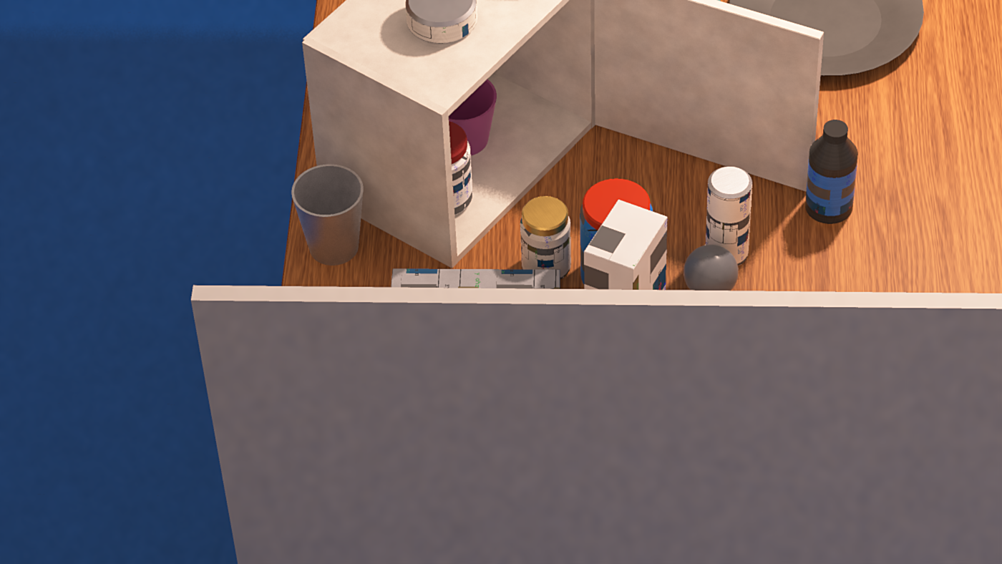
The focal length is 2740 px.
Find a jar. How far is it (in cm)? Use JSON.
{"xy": [545, 235], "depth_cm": 330.3}
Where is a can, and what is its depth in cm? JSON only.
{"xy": [729, 211], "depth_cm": 329.6}
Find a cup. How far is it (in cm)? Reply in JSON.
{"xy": [329, 212], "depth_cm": 342.0}
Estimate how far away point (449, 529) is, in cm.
304.1
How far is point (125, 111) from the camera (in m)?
4.910
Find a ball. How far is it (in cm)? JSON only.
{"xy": [711, 269], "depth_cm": 329.9}
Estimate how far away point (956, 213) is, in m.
3.427
